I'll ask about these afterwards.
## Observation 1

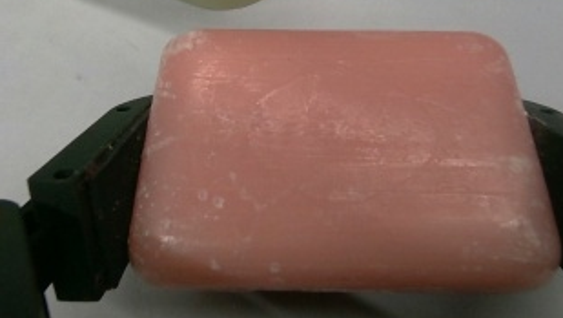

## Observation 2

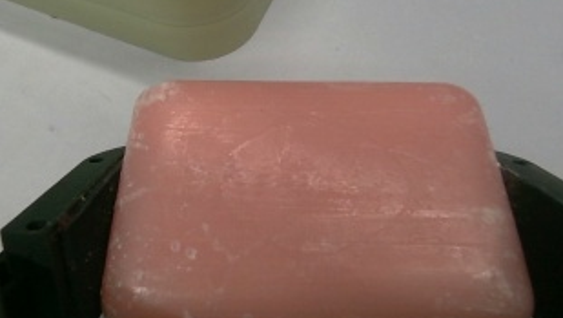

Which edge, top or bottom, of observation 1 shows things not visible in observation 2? bottom
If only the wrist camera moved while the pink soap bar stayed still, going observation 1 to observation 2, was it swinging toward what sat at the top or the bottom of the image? the top
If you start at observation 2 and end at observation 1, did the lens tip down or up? down
